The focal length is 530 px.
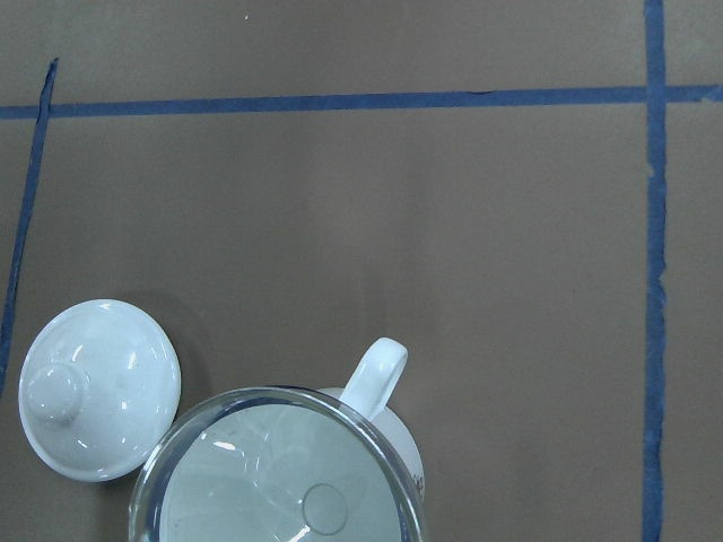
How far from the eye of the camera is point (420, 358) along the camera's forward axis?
0.294 meters

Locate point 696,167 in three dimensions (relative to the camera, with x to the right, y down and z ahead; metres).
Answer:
(0.179, -0.057, 0.280)

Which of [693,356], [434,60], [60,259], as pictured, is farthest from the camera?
[60,259]

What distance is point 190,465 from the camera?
0.702ft

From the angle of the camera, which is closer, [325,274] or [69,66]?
[325,274]

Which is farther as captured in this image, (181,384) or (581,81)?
(181,384)

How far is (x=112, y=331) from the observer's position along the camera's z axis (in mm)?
311

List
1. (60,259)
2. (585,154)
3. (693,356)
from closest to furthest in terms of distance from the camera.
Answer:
(693,356)
(585,154)
(60,259)

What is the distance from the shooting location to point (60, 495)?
324 mm

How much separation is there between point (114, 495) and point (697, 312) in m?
0.346

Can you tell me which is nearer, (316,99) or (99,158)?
(316,99)

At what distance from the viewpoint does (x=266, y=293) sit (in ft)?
1.043

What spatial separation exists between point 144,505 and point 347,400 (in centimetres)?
9.2

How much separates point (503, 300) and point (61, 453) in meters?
0.266

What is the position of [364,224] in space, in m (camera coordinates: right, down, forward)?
(0.001, -0.030, 0.312)

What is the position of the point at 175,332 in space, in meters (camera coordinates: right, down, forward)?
(-0.116, 0.036, 0.326)

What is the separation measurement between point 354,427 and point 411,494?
33 millimetres

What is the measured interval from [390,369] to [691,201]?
187 millimetres

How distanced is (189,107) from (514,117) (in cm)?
20.7

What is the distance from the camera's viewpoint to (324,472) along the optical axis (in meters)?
0.206

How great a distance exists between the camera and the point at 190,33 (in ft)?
1.164

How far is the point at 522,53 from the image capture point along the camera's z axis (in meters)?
0.308

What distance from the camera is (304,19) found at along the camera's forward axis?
13.35 inches
